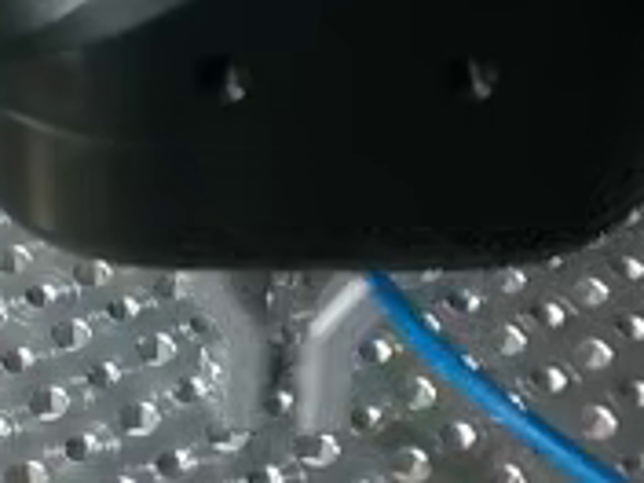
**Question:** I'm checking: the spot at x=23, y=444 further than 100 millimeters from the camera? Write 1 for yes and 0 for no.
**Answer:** 1

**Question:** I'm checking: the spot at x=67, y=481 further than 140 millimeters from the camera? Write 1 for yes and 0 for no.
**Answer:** 1

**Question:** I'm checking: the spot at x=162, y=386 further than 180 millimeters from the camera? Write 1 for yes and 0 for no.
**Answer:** 1

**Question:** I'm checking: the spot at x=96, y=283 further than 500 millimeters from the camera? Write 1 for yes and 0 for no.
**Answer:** 0

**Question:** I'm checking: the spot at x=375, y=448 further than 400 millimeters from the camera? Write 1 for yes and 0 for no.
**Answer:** 0

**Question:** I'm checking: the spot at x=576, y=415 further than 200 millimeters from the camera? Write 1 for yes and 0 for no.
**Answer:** 1

